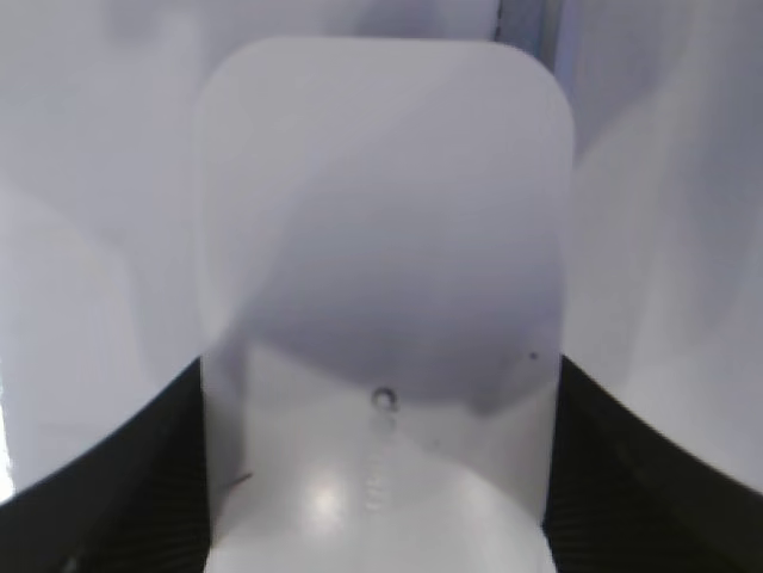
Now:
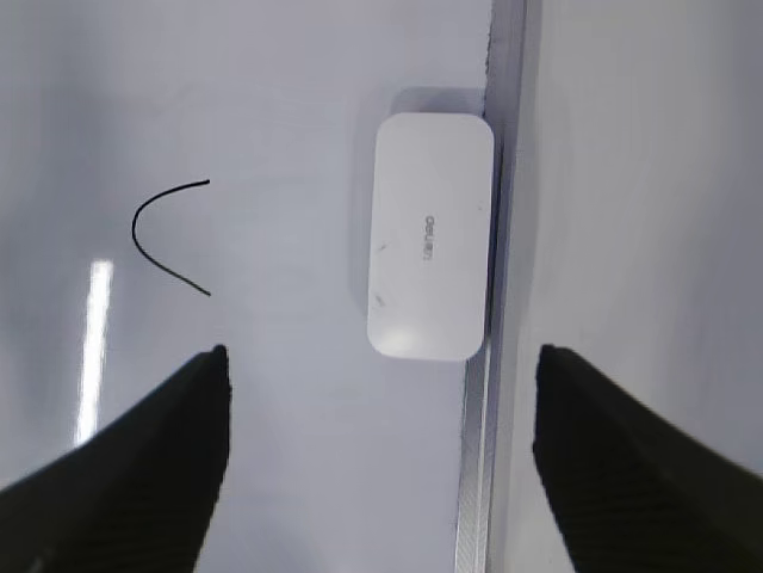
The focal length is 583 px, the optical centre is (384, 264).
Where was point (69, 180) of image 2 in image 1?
out of view
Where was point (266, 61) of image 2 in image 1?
out of view
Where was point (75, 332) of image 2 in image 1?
out of view
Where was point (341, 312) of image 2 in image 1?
hidden
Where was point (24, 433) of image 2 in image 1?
out of view
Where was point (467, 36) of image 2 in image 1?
out of view
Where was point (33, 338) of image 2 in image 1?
out of view
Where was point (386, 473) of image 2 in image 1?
out of view
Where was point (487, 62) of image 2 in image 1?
out of view
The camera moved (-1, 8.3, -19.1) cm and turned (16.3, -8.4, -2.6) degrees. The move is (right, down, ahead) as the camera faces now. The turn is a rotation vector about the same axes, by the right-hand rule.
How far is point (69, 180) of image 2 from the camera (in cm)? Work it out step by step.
Same point in image 1: out of view, so can't triangulate
Depth by eye ≈ 35.5 cm
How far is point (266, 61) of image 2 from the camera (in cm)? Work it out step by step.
Same point in image 1: out of view, so can't triangulate
Depth by eye ≈ 34.0 cm
